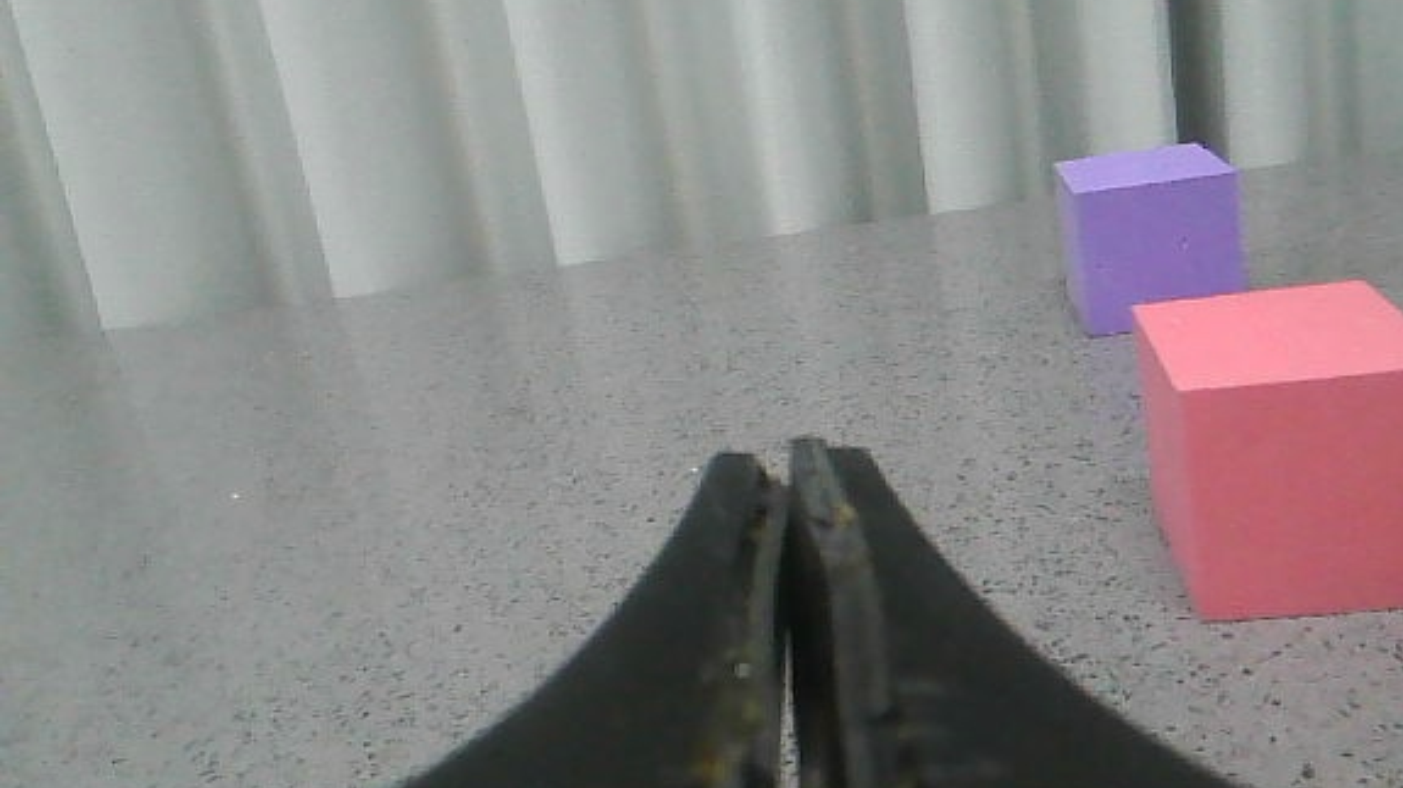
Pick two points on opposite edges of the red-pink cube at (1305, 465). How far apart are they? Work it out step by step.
Physical span: about 8.3 cm
Edges: (1292, 288), (1317, 614)
Apparent span = sqrt((1317 - 1292)^2 + (614 - 288)^2) = 327 px
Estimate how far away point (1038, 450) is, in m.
0.39
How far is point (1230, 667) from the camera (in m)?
0.27
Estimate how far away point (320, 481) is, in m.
0.47
